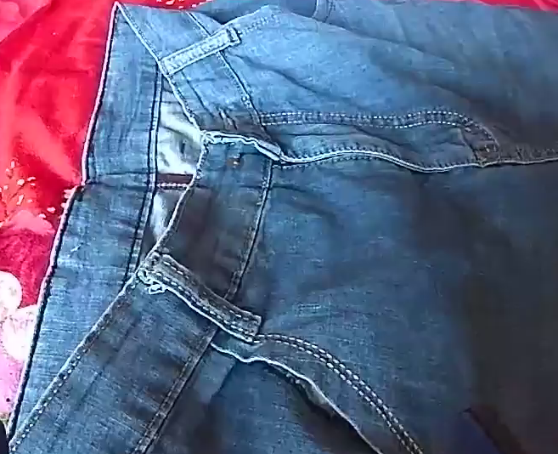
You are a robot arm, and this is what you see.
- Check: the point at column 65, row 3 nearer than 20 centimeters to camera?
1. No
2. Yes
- 1. No
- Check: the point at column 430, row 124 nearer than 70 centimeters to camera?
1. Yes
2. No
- 1. Yes
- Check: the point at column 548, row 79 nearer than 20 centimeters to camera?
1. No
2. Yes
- 1. No
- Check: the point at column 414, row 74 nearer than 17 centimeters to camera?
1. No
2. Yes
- 1. No
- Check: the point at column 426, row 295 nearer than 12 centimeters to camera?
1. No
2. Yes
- 1. No
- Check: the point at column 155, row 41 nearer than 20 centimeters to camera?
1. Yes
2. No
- 2. No
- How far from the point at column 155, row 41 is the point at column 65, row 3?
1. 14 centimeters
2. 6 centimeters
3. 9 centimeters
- 1. 14 centimeters
